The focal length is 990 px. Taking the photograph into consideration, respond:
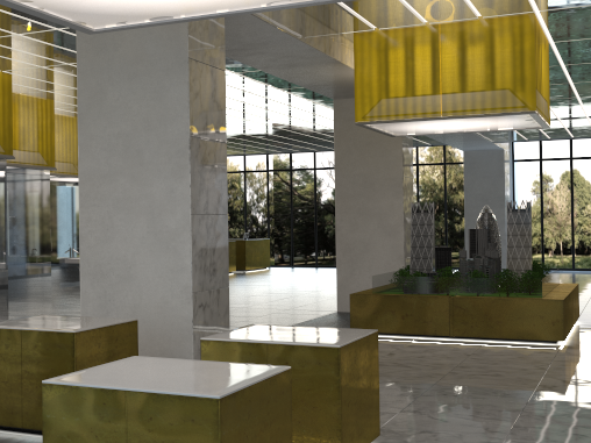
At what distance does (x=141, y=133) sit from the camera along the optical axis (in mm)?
13062

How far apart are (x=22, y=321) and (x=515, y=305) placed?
11368mm

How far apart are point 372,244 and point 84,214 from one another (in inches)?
544

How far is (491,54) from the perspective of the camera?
19.7 meters

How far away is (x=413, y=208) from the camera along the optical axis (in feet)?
75.1

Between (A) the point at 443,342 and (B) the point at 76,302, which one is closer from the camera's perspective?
(A) the point at 443,342

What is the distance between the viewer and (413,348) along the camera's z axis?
19.1m

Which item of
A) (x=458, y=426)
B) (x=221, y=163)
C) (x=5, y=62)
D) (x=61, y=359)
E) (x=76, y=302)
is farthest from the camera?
(x=76, y=302)

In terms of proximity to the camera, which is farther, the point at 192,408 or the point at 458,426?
the point at 458,426

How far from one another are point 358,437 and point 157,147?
4.91 m

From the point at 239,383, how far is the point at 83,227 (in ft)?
22.7

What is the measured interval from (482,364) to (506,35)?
6.19m

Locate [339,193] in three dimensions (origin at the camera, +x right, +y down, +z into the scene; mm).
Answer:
(1003, -706, 26550)

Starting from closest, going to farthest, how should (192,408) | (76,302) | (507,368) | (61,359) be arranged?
(192,408), (61,359), (507,368), (76,302)

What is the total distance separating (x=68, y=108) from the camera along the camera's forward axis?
30.3 metres

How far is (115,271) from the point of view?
1317cm

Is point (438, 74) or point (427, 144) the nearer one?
point (438, 74)

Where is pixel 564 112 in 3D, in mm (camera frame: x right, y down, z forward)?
(8602, -3692, 37731)

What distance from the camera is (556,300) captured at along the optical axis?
19819 mm

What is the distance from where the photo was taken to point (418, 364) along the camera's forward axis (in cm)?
1688

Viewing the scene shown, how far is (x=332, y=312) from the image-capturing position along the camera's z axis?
26374 millimetres

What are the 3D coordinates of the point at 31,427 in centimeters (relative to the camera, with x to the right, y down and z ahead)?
(-266, 216, 1007)

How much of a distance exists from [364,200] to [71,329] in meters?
16.8
